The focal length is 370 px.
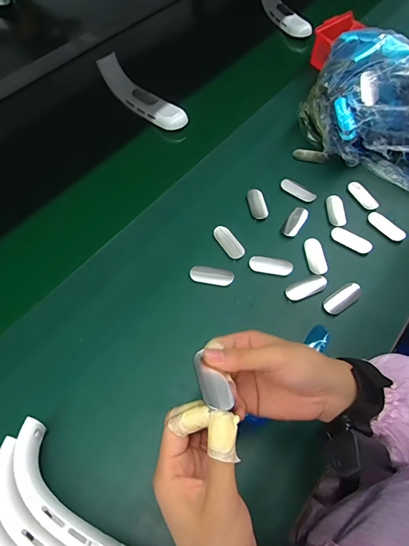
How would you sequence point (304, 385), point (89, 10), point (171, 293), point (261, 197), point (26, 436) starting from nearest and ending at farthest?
point (304, 385) < point (26, 436) < point (171, 293) < point (261, 197) < point (89, 10)

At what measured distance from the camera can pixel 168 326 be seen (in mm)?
475

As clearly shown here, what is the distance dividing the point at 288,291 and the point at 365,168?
0.265 metres

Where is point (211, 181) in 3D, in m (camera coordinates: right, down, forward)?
(0.010, -0.143, 0.577)

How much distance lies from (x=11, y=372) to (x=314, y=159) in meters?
0.541

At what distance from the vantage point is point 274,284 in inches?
19.44

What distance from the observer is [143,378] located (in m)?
0.448

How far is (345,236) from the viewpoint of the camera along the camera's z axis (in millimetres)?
531

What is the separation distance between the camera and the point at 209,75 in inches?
61.04

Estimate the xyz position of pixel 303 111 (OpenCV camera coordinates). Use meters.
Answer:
(0.162, -0.265, 0.604)

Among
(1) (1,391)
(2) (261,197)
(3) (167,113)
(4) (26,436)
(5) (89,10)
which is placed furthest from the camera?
(5) (89,10)

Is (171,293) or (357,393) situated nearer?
(357,393)

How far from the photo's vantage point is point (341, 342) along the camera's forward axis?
458 mm

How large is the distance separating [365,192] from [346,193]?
36 mm

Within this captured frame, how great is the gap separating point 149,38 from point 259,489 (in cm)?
159.3

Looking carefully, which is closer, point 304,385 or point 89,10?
point 304,385

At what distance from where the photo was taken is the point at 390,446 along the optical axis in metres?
0.338

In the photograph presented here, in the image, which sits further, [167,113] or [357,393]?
[167,113]

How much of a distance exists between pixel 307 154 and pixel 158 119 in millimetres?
266

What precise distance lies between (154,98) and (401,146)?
431 millimetres

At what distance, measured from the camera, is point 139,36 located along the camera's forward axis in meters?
1.444

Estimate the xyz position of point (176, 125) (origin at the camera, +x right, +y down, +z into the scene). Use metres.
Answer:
(-0.050, -0.258, 0.647)

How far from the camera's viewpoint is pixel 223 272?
19.76 inches
